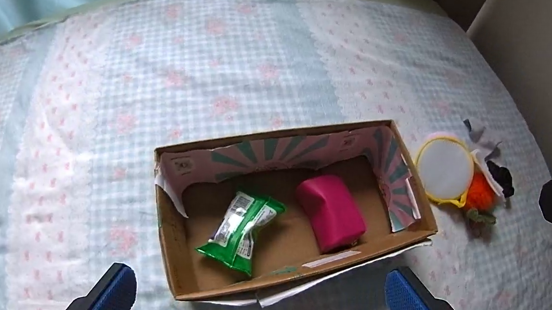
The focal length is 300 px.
Question: Should a planner that only sees the right half of the picture be able to grasp the orange pompom?
Answer: Yes

Question: Is the pink pouch's pixel column index in the image lower than the orange pompom's?
Answer: Yes

